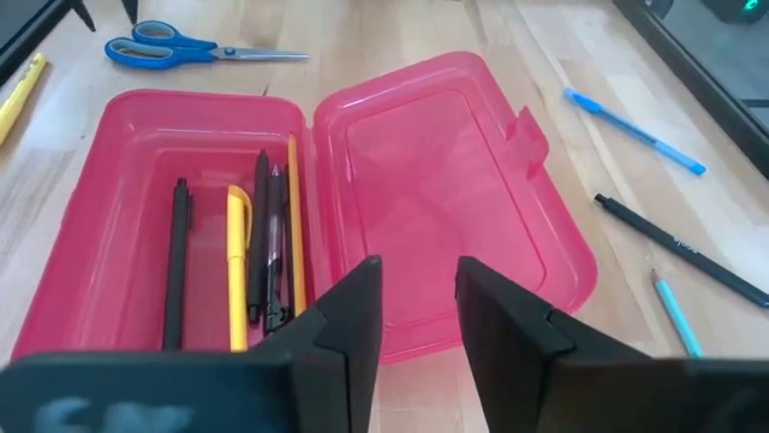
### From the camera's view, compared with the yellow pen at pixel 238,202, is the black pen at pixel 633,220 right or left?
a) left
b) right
b

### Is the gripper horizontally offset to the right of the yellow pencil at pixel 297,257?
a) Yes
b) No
a

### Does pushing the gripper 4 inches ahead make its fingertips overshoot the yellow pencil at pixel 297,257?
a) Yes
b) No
b

